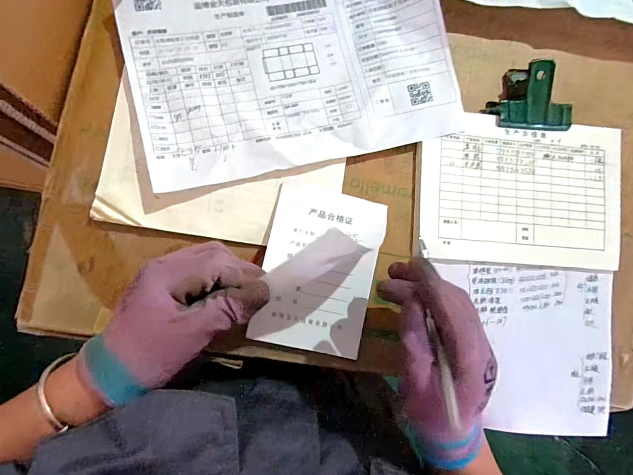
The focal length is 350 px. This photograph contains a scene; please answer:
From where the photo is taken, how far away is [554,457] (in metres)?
1.302

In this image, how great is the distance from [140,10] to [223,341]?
0.303m

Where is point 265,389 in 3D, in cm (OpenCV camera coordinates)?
(-4.5, 13.4, 31.8)

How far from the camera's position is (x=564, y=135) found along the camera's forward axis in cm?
35.0

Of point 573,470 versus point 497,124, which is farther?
point 573,470

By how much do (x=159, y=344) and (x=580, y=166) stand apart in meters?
0.411

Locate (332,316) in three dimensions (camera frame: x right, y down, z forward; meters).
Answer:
(0.015, 0.071, 0.321)

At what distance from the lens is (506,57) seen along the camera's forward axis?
1.200ft

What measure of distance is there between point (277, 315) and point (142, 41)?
0.271 meters

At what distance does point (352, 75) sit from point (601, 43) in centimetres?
27.7

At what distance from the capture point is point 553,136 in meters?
0.350

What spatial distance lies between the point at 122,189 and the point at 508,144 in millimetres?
362

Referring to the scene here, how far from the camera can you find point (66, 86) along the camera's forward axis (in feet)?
1.060

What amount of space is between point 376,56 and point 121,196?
0.878 ft

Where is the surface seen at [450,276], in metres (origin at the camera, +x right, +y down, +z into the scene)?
(0.126, 0.037, 0.332)

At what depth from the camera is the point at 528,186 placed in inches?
13.58

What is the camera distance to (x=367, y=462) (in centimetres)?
27.9

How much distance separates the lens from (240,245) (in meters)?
0.326

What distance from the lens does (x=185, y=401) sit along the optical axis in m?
0.232
